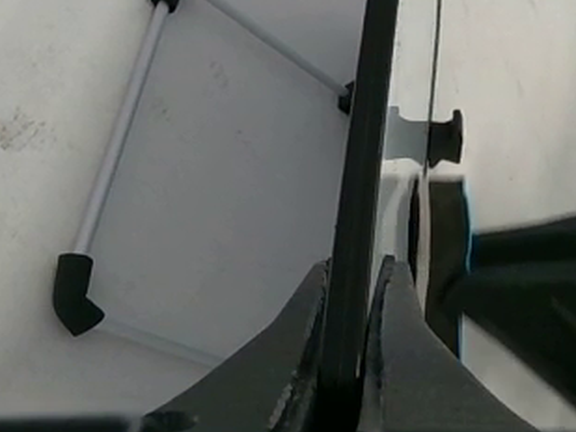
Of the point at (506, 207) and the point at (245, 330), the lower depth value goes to the point at (245, 330).
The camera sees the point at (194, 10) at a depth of 31.3 cm.
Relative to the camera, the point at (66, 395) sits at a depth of 23.5 cm.
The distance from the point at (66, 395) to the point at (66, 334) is 1.9 cm.
